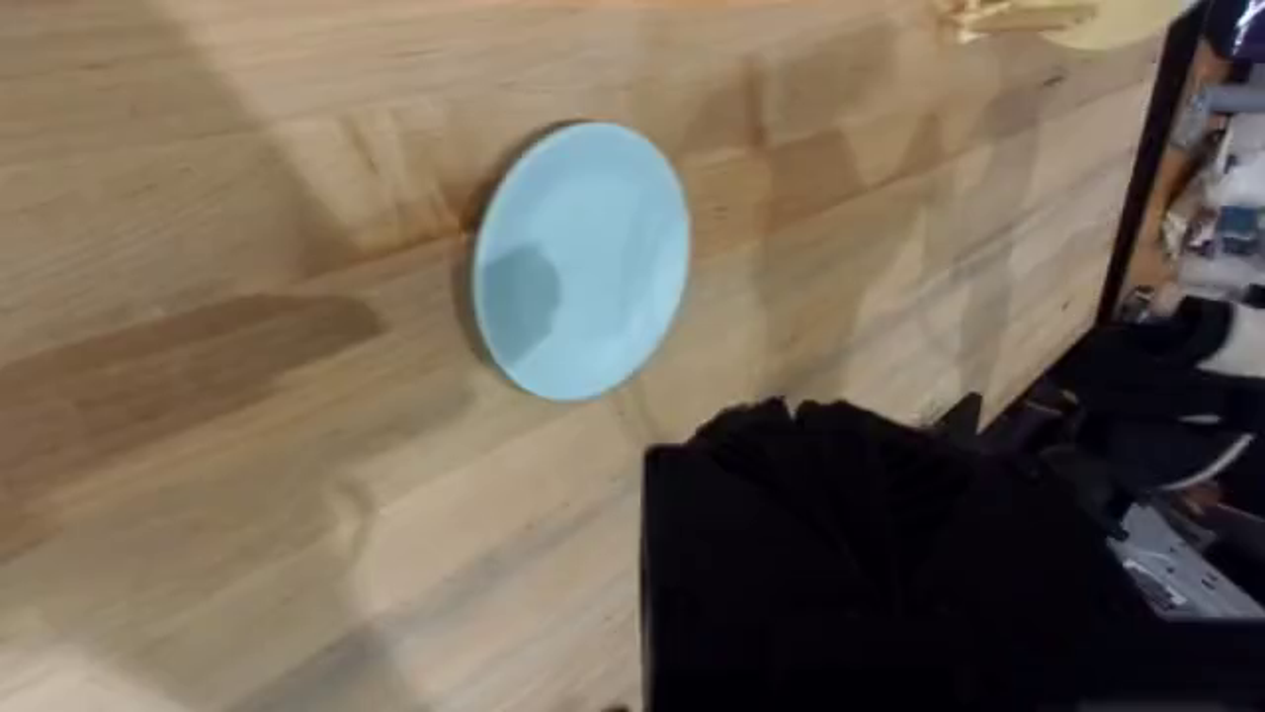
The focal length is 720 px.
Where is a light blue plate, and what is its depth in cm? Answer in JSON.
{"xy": [582, 248], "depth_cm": 29.3}
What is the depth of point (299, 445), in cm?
23.8
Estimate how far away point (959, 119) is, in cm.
51.2
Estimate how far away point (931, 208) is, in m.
0.520
